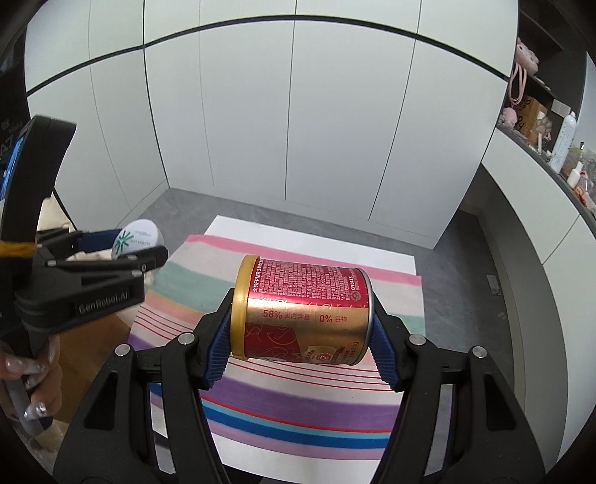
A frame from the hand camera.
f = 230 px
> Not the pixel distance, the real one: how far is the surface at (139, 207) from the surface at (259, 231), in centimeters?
About 112.9 cm.
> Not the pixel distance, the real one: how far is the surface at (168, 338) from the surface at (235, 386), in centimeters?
About 16.1 cm.
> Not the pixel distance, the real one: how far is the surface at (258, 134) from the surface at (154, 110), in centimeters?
About 73.2 cm.
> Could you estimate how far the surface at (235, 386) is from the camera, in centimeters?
The camera is 31.7 cm from the surface at (235, 386).
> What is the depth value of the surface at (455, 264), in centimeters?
Estimated at 111.8 cm.
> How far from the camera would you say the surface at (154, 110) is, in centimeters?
Roughly 103.0 cm.
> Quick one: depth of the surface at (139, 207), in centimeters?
120.0 cm or so.
